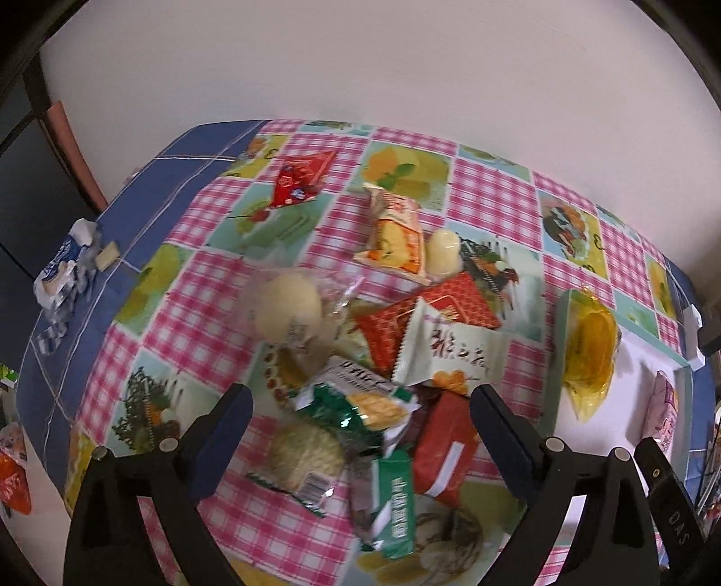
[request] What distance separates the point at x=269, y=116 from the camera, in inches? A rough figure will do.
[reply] About 16 in
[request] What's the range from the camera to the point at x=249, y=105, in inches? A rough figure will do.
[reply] About 15 in
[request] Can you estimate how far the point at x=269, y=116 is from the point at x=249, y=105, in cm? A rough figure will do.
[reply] About 5 cm
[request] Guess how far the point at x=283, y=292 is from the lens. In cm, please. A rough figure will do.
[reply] About 19 cm
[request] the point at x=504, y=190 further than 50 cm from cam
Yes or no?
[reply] No
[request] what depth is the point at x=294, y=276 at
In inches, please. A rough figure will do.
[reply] About 8 in
